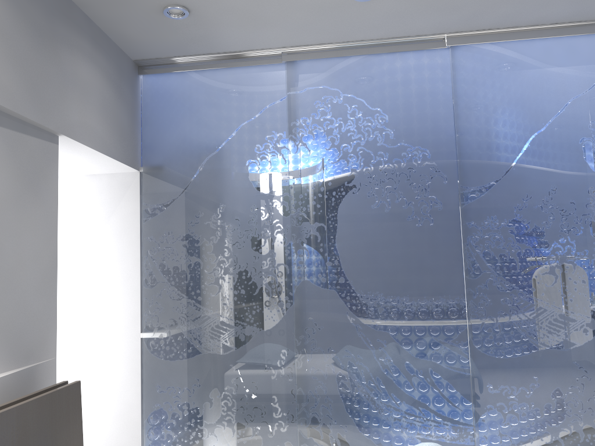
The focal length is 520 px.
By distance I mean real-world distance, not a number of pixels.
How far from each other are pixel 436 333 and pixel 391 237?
648 millimetres

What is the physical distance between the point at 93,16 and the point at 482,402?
3189 millimetres

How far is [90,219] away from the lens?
3.57 metres

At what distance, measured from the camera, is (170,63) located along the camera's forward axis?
11.7ft

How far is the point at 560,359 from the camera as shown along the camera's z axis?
10.00 feet

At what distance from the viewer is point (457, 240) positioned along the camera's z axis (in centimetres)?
320

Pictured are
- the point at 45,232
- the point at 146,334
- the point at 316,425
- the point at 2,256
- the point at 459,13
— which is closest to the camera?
the point at 2,256

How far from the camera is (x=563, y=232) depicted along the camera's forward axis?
3.11 metres

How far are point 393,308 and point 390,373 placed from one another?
0.40m

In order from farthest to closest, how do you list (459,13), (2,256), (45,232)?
(459,13) → (45,232) → (2,256)

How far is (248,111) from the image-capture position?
11.4ft

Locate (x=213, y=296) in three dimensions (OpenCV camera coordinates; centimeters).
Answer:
(-55, 48, 339)

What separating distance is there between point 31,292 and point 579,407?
303 centimetres

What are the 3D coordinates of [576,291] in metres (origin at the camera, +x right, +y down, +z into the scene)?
(1.66, 0.41, 3.07)

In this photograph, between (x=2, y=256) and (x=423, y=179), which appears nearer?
(x=2, y=256)

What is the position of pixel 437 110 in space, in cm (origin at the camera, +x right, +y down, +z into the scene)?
(89, -72, 329)

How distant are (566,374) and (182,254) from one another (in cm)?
249

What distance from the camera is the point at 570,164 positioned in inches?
124

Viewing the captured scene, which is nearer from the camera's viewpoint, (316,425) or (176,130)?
(316,425)

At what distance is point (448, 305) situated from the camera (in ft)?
10.4

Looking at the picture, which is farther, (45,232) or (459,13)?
(459,13)

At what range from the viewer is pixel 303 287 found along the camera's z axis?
3298 mm

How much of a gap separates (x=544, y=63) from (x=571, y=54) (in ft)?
0.55
